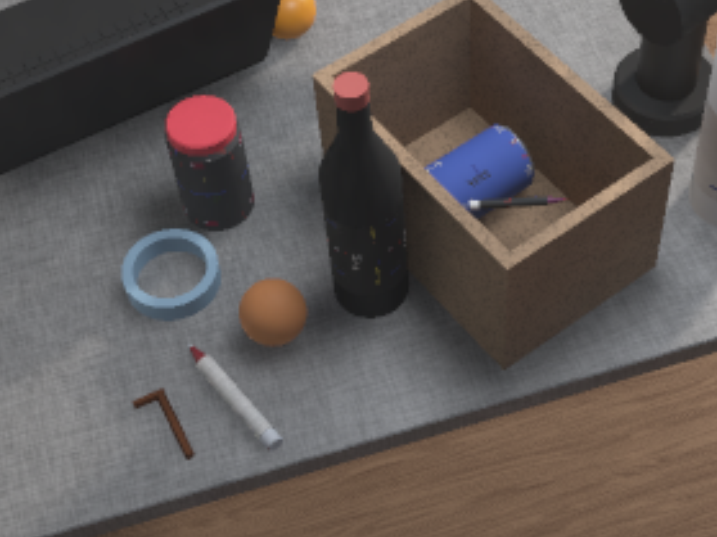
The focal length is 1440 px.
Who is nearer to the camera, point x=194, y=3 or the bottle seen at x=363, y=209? bottle seen at x=363, y=209
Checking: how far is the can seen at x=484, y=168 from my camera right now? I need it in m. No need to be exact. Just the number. 1.5
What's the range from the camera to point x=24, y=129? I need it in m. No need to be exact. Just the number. 1.5
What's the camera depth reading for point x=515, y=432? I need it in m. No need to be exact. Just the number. 2.2
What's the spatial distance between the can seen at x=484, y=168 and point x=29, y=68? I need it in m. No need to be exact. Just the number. 0.6
